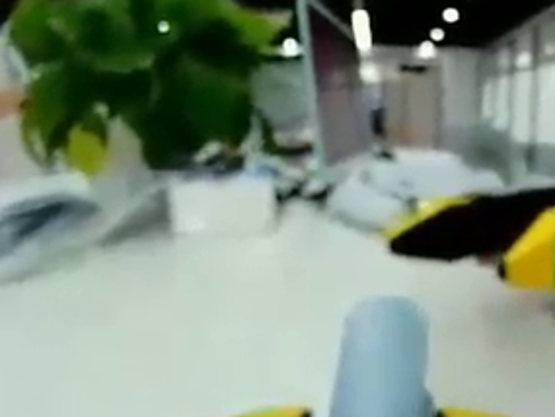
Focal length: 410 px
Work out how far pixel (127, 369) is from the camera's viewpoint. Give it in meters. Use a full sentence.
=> Measured from the camera, pixel (127, 369) is 0.175 m away.
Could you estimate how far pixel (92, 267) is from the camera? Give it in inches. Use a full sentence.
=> Measured from the camera, pixel (92, 267) is 12.2 in away.
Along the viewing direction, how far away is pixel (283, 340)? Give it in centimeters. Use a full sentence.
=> Pixel (283, 340) appears at a camera distance of 19.9 cm.
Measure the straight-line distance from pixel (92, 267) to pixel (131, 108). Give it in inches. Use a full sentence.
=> As the crow flies, pixel (92, 267) to pixel (131, 108) is 5.6 in.
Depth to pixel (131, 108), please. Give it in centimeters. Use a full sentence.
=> From where the picture was taken, pixel (131, 108) is about 35.7 cm away.
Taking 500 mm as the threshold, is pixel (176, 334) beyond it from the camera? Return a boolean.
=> false
